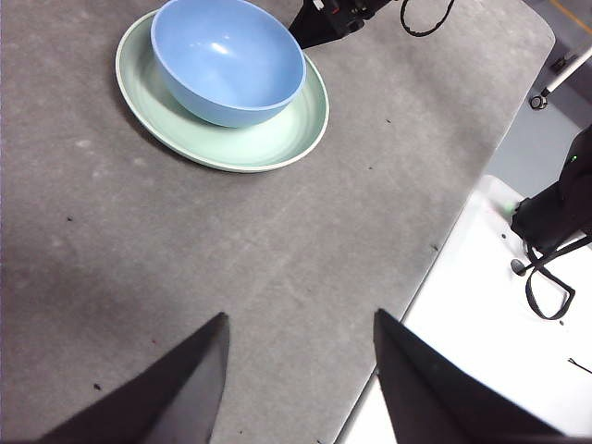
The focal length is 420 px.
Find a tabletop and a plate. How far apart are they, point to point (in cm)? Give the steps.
Tabletop: at (232, 258), depth: about 34.5 cm
Plate: at (277, 140), depth: about 41.5 cm
Difference in the image plane: about 11.6 cm
Depth difference = 41.5 - 34.5 = 7.0 cm
Total distance = sqrt(difference in the image plane^2 + depth difference^2) = sqrt(11.6^2 + 7.0^2) = 13.5 cm
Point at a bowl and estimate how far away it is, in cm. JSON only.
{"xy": [228, 60], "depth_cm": 43.0}
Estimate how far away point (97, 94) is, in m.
0.368
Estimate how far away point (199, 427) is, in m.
0.097
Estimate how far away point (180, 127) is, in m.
0.379
